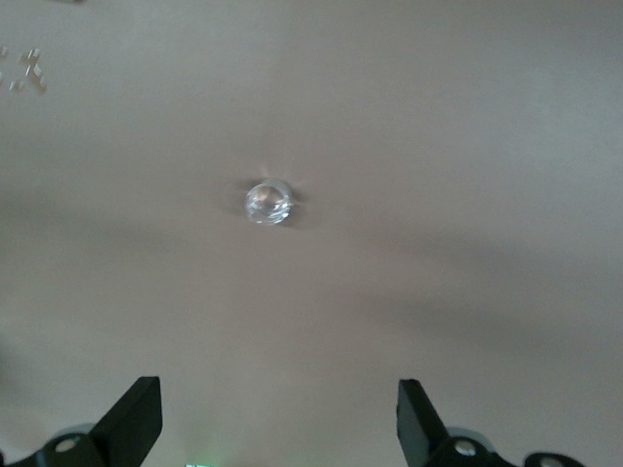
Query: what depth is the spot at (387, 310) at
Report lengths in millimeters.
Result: about 551 mm
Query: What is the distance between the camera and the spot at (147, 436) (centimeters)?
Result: about 13.6 cm
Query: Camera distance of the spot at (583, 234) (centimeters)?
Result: about 50.9 cm
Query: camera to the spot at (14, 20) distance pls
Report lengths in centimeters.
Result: about 47.1 cm
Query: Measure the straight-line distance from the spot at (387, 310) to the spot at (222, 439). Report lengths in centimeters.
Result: about 33.6 cm
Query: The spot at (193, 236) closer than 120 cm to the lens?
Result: yep
